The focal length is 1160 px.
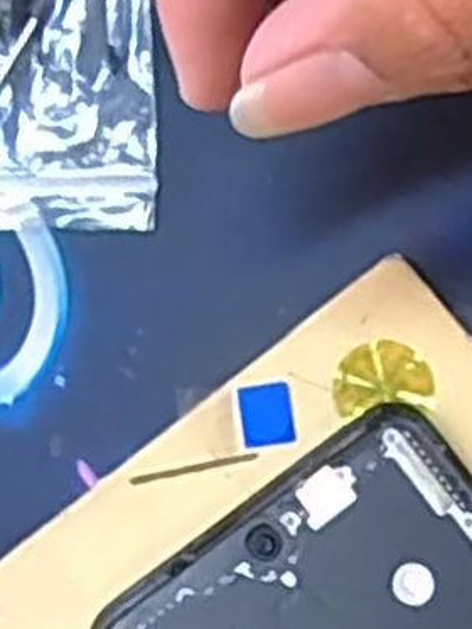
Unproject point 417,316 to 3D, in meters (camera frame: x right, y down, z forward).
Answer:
(0.036, 0.000, 0.229)

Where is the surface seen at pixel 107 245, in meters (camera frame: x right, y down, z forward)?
(-0.027, -0.014, 0.239)

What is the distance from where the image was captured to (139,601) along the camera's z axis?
209 millimetres

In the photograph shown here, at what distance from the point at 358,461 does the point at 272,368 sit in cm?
2.6

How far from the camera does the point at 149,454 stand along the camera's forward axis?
226 mm

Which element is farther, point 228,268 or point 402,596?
point 228,268

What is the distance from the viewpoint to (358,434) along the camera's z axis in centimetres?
21.4

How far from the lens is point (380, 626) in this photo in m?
0.208

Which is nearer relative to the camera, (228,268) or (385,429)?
(385,429)

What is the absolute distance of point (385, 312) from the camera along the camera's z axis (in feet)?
0.751

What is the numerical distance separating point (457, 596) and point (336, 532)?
0.025m

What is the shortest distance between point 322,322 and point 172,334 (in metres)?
0.031

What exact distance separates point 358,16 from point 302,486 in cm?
9.3

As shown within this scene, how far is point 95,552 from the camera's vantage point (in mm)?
221

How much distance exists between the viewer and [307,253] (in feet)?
0.777

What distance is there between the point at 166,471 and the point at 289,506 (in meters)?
0.027

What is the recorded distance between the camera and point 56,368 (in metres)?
0.235

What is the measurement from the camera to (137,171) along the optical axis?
0.788 ft

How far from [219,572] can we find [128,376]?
4.6cm

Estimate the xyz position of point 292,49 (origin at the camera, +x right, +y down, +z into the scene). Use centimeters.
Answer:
(0.8, -3.6, 16.0)
